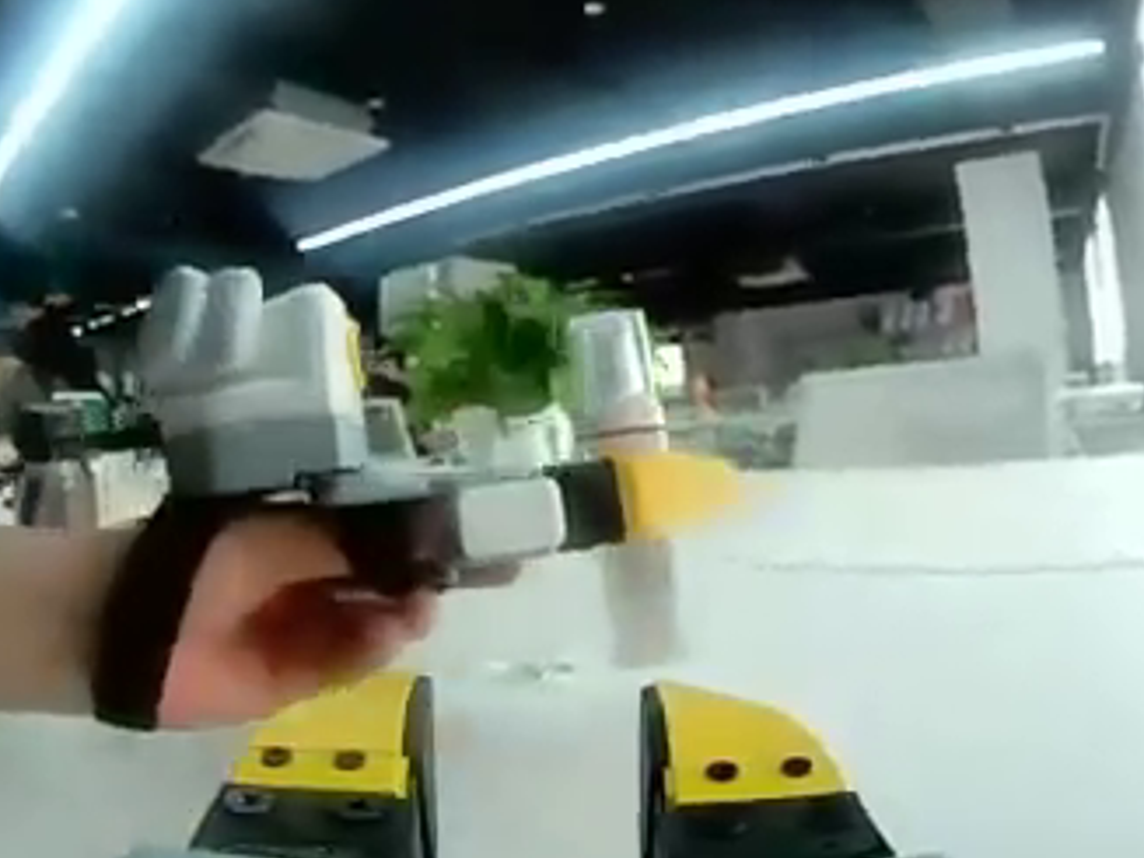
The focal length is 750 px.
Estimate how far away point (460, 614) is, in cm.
43.7
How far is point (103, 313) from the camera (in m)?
5.307
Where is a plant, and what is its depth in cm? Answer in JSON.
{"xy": [495, 344], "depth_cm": 96.6}
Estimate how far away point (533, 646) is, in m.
0.370
